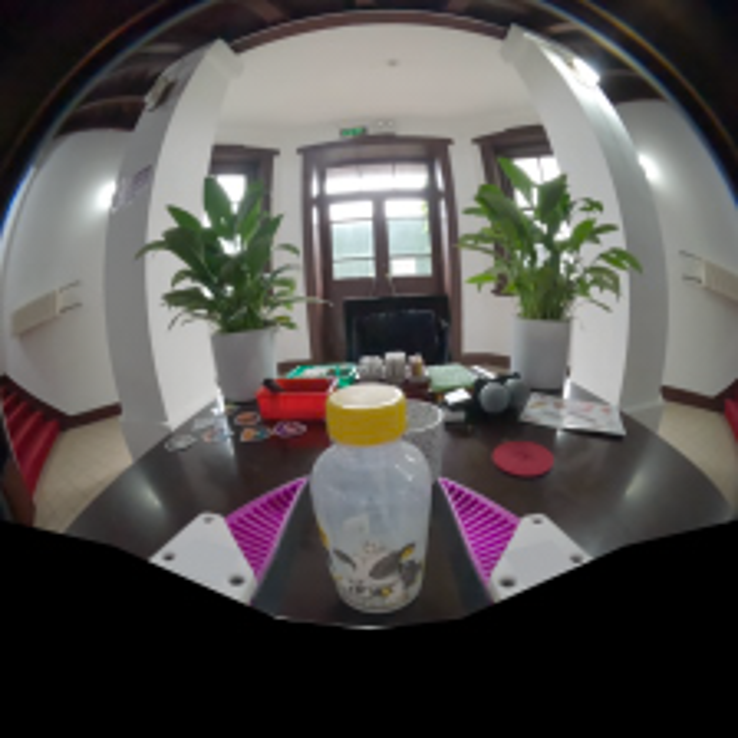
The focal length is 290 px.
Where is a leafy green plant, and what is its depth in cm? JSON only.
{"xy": [235, 288], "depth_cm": 54.0}
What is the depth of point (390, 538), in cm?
12.8
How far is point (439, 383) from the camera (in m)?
0.536
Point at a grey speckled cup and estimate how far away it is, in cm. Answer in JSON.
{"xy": [423, 433], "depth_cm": 28.2}
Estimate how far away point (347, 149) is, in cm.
279.6
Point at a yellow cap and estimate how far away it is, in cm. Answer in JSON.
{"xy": [360, 413], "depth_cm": 12.8}
